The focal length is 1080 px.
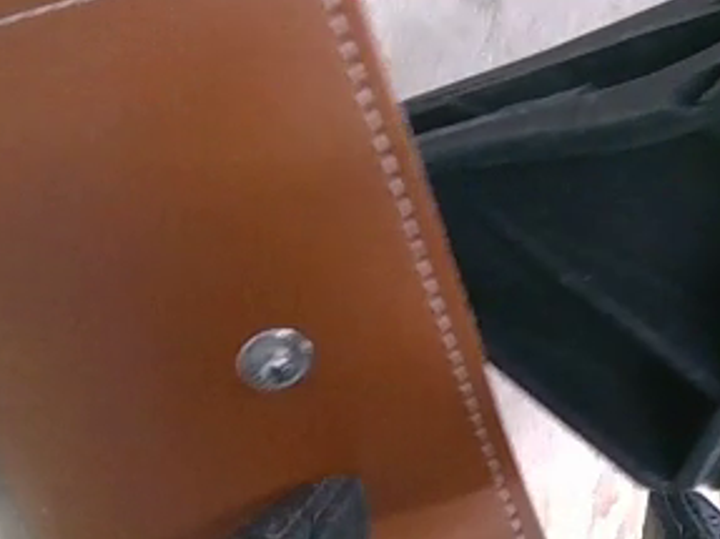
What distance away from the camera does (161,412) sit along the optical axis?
14.5cm

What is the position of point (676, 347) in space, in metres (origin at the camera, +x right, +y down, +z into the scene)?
(0.048, 0.012, 0.157)

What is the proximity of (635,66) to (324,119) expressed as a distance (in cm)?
5.5

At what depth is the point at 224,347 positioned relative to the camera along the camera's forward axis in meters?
0.143

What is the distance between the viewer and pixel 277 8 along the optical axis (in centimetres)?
12.7

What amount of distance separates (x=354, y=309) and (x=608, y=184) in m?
0.041

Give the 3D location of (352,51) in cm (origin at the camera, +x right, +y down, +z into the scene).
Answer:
(0.0, -2.5, 13.1)

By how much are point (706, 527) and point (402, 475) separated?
46 mm

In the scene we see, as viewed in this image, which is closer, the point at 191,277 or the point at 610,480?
the point at 191,277

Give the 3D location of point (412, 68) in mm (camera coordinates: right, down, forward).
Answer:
(11, -40, 220)

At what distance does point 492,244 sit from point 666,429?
0.040 metres

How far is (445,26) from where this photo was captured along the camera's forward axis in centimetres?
22.4

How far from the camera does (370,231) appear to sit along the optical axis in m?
0.138

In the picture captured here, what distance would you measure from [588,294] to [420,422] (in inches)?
1.39

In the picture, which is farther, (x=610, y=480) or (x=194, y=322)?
(x=610, y=480)

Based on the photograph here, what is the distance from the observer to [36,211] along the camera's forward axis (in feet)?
0.445

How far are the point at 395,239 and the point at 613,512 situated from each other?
166mm

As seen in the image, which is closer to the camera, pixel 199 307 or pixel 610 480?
pixel 199 307

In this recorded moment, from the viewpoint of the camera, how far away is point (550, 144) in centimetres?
15.0

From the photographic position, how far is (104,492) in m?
0.149

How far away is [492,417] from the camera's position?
14.7cm
